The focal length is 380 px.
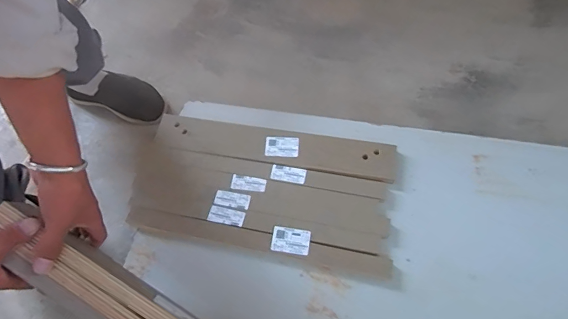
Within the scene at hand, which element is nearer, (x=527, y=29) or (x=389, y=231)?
(x=389, y=231)

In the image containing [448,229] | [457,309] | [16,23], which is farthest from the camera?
[448,229]

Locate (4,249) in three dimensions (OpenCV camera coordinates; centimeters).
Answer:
(-30.8, 9.9, 41.9)

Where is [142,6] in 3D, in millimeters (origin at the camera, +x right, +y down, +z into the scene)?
(-398, -429, 1071)

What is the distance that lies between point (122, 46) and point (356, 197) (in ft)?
2.479

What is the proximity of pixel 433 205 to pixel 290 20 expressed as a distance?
605 mm

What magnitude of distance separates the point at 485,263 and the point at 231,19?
818 millimetres

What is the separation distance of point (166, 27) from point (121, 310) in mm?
799

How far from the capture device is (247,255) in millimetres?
628

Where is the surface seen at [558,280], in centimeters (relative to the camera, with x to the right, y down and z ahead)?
(41.8, 18.4, 58.0)

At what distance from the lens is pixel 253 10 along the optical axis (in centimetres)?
102.9

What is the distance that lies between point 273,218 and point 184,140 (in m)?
0.228

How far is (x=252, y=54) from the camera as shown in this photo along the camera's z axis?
0.954 meters

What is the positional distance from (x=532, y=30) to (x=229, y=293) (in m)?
0.945

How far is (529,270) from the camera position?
1.943ft

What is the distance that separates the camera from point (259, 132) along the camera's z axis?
28.20 inches

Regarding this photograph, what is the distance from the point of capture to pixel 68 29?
0.388 metres

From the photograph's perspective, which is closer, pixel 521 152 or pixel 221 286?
pixel 221 286

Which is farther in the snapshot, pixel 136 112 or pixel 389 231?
pixel 136 112

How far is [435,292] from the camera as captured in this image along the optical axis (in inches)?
23.06

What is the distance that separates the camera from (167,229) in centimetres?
64.2

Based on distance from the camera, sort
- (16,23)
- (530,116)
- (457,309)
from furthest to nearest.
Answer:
(530,116), (457,309), (16,23)

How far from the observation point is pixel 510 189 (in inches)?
25.71
